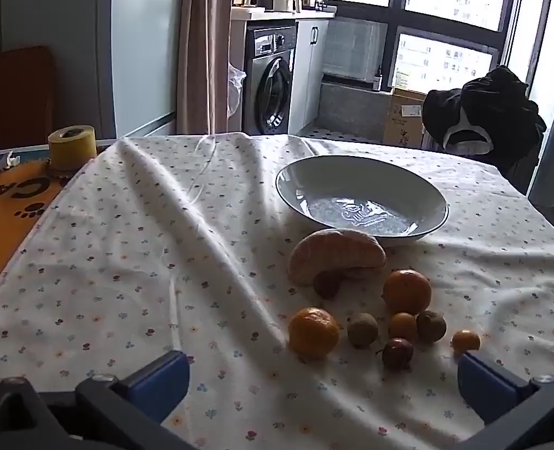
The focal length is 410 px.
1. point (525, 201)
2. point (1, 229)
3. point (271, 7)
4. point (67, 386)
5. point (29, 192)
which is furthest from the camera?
point (271, 7)

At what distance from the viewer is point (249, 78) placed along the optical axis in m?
1.831

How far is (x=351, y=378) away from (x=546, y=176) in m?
1.432

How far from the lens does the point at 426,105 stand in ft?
4.506

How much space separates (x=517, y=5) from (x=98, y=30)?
2.575 m

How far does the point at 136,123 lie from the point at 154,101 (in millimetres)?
109

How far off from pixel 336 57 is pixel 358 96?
36.8cm

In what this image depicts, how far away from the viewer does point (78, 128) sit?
615mm

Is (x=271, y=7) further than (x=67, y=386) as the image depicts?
Yes

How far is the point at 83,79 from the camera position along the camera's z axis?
3.404 feet

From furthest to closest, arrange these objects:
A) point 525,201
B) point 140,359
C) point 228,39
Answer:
point 228,39 → point 525,201 → point 140,359

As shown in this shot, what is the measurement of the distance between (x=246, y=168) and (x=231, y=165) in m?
0.027

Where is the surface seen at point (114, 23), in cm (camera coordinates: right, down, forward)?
(-45.6, -55.5, 95.6)

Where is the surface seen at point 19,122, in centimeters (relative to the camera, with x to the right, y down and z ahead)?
(-75.2, -30.6, 98.5)

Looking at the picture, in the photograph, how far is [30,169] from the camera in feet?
1.955

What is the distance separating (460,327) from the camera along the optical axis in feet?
1.120

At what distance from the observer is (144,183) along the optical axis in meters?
0.540

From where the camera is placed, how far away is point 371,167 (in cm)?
55.8

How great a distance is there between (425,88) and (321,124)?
0.858 metres

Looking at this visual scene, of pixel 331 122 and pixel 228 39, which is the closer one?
pixel 228 39

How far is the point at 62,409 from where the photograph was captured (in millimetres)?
79

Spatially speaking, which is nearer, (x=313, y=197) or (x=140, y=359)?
(x=140, y=359)

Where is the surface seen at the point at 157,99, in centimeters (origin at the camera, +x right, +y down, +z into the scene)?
(-40.1, -41.7, 126.6)
